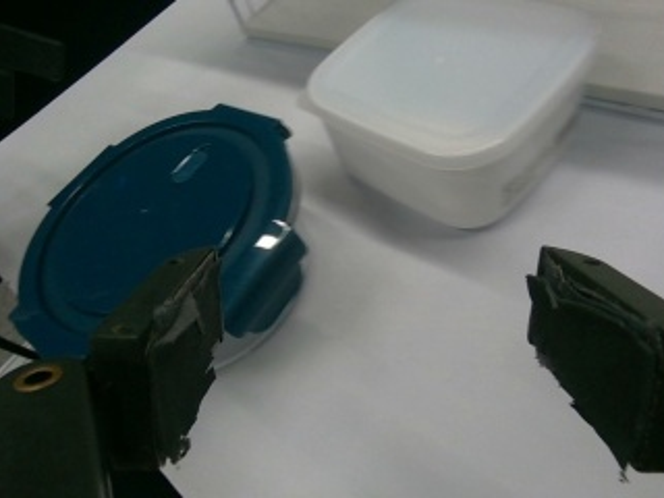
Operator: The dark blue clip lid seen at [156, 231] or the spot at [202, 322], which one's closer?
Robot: Closer: the spot at [202, 322]
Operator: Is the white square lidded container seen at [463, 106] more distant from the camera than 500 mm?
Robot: nope
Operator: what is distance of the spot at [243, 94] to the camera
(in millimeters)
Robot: I'd say 379 mm.
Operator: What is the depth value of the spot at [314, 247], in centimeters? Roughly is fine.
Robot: The spot at [314, 247] sits about 27 cm away.
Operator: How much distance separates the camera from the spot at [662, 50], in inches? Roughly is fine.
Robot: Roughly 10 in.
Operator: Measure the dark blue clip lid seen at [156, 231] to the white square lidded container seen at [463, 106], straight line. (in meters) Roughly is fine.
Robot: approx 0.15 m
